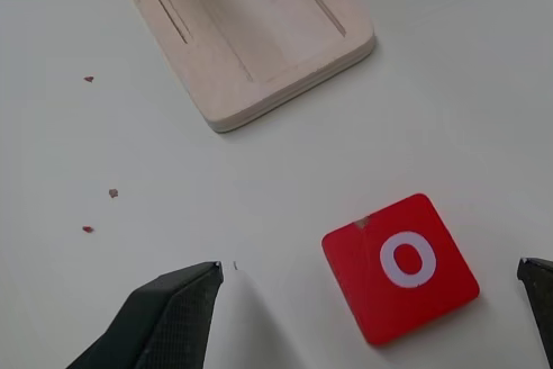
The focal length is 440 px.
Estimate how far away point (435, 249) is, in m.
0.102
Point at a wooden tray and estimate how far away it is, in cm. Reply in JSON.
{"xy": [250, 34], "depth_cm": 12.9}
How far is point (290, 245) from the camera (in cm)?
11.0
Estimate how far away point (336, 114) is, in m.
0.122
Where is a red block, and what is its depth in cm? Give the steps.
Location: (402, 272)
Endpoints: (344, 295), (453, 240)
Apparent span = sqrt((453 - 344)^2 + (295 - 240)^2) = 122 px
Physical span ≈ 2.8 cm
Distance = focal length * physical span / apparent span = 440 * 2.8 / 122 = 10.1 cm
